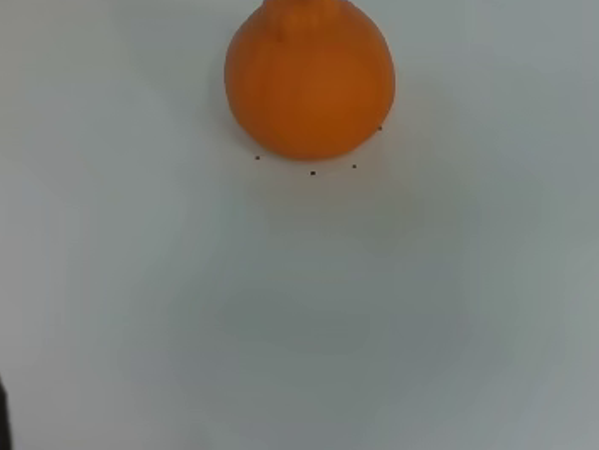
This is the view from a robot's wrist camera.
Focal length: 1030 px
### Say the depth of the orange located at (307, 75). Answer in a sentence.
From the lens, the orange located at (307, 75) is about 418mm away.

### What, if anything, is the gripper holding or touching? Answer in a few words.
Nothing that can be seen

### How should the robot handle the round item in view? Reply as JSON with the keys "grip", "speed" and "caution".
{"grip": "gentle, around the widest part", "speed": "slow", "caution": "avoid squeezing hard, and keep it from rolling"}

### Find the depth of the spot at (265, 85). Answer in a sentence.
The estimated depth of the spot at (265, 85) from the camera is 426mm.

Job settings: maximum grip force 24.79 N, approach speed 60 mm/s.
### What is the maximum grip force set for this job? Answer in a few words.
24.79 N

### Is it the case that the spot at (542, 33) is closer to the camera than the spot at (236, 72)?
no

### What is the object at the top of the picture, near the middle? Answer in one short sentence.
It looks like an orange citrus fruit, such as a mandarin.

